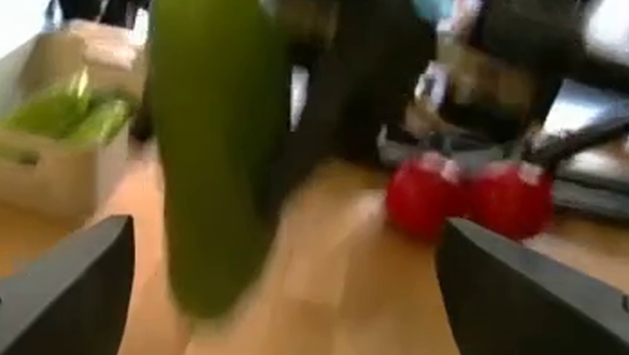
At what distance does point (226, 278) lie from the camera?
17.5 cm

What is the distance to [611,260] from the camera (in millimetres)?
538

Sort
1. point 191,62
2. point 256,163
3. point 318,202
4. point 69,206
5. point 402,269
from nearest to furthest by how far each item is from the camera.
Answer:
point 191,62, point 256,163, point 69,206, point 402,269, point 318,202

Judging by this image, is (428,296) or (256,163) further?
(428,296)

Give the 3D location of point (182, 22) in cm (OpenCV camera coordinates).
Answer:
(-3.3, -3.8, 14.0)

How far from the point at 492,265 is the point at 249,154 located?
0.08 meters

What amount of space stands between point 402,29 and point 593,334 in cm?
13.4

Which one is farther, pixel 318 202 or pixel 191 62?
pixel 318 202

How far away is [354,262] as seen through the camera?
47.5cm

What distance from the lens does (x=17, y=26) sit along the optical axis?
8.227 ft

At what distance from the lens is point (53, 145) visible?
0.40m

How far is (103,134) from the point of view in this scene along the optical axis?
0.47m

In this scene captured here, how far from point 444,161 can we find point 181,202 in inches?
14.91

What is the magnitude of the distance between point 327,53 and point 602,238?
0.46 meters

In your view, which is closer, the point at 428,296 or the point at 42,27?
the point at 428,296

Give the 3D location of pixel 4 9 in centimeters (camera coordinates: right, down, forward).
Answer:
(-151.1, -81.6, 262.3)

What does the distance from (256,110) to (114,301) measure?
0.251 feet

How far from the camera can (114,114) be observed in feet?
1.63

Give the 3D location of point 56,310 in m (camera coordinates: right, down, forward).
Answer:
(-0.032, 0.017, 0.070)

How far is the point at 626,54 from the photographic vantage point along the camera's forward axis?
29.64 inches

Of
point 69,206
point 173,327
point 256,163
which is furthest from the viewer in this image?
point 69,206

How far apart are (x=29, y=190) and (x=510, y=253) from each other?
41.8 cm

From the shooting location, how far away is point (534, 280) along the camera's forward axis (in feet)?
0.27
